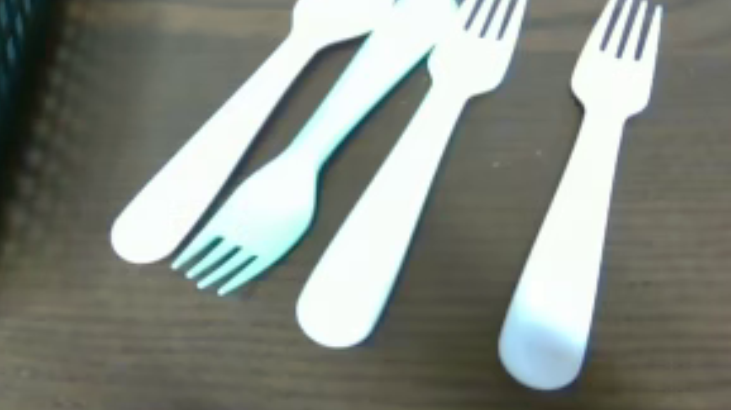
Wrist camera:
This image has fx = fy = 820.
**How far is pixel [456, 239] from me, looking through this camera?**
~25.1 centimetres.

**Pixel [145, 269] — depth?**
~23.2 centimetres.

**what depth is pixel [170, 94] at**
~27.6 centimetres.

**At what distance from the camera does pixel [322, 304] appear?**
~23.0 centimetres.

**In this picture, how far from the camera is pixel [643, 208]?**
~26.7 centimetres.

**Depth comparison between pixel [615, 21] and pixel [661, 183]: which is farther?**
Pixel [615, 21].

